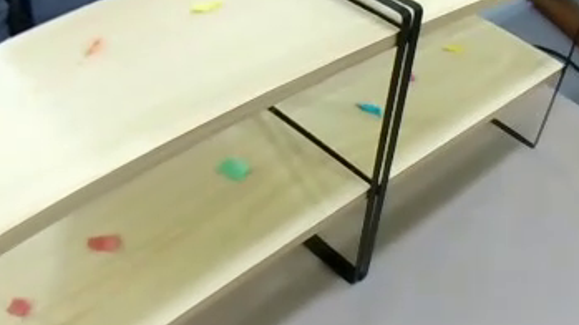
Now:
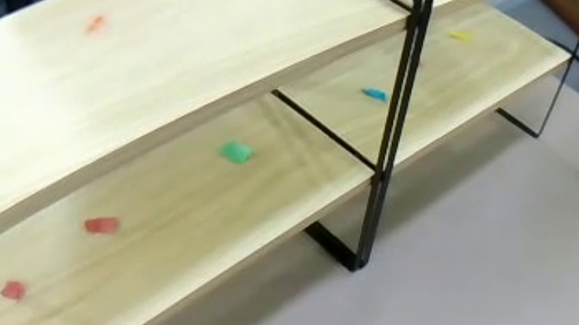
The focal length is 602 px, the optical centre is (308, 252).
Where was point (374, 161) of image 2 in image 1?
[369, 175]
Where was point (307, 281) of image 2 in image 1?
[309, 294]
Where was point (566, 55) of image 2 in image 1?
[559, 64]
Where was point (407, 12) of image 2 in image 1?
[396, 28]
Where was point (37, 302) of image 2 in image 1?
[42, 319]
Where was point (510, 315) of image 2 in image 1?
[508, 323]
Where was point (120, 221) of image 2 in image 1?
[122, 239]
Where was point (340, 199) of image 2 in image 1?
[337, 213]
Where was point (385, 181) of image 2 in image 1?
[381, 194]
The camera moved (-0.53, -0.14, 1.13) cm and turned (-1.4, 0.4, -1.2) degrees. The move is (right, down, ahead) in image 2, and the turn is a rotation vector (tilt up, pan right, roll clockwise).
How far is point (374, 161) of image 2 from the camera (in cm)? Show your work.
Same point in image 1: (369, 175)
Lens distortion: small
With the camera's turn undone = (369, 175) rotated by (1.4, -0.4, 1.2) degrees = (367, 161)
Parallax in x = 367 - 374 = -7 px, too small to triangulate
Depth ≈ 59.3 cm
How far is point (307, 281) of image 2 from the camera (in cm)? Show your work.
Same point in image 1: (309, 294)
Lens distortion: small
With the camera's turn undone = (309, 294) rotated by (1.4, -0.4, 1.2) degrees = (304, 279)
Parallax in x = 304 - 307 = -3 px, too small to triangulate
Depth ≈ 69.0 cm
